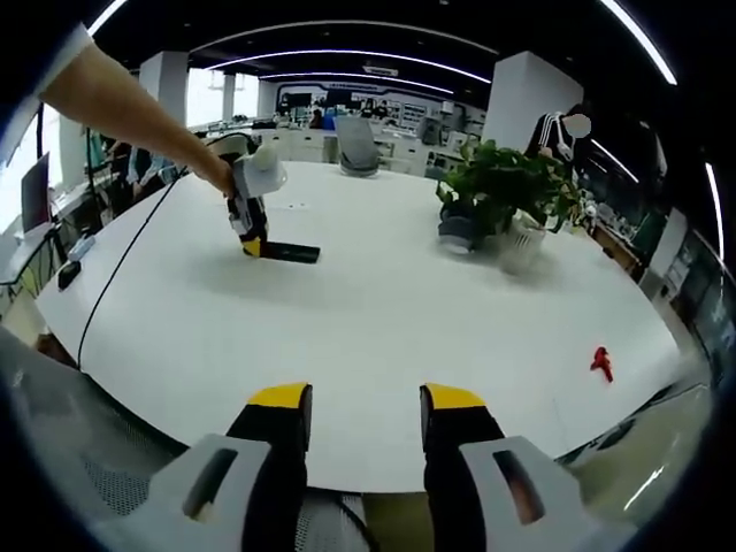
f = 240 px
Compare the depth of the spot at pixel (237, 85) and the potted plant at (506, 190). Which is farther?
the spot at pixel (237, 85)

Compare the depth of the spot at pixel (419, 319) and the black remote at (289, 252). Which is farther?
the black remote at (289, 252)

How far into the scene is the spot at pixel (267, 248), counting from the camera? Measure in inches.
16.6 inches

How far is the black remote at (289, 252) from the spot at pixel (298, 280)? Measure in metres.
0.068 metres

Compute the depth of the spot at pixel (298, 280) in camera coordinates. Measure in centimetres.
39.1 centimetres

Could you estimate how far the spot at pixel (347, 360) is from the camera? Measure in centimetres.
28.6 centimetres

